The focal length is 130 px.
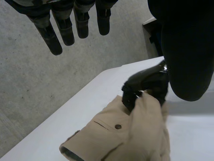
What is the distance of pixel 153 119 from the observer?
0.823 ft

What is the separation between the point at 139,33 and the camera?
1555 mm

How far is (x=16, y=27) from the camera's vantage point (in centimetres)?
60.4

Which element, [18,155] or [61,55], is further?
[61,55]

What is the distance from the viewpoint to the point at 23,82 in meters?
0.603

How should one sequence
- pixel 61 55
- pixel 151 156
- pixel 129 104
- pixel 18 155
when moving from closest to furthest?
1. pixel 151 156
2. pixel 129 104
3. pixel 18 155
4. pixel 61 55

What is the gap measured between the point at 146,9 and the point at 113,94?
5.573ft

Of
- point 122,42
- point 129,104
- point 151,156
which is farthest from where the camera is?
point 122,42

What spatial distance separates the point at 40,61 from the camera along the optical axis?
2.204 ft

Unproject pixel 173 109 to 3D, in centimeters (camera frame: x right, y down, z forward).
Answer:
(17.1, 7.2, 33.6)

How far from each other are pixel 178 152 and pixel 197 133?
0.182 ft

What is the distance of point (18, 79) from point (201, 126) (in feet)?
2.244

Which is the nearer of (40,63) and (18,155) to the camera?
(18,155)

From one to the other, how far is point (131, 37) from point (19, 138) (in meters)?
1.265

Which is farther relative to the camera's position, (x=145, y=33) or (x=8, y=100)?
(x=145, y=33)

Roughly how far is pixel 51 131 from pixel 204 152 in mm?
487

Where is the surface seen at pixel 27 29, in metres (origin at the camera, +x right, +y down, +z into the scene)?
(-0.391, -0.256, 0.638)

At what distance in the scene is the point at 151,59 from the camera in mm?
732

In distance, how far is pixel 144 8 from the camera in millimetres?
1748

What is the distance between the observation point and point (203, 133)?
24.8cm

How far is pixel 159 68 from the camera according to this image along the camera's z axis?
0.859ft

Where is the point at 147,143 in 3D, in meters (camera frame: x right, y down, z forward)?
(0.070, 0.108, 0.228)

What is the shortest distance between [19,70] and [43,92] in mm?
148
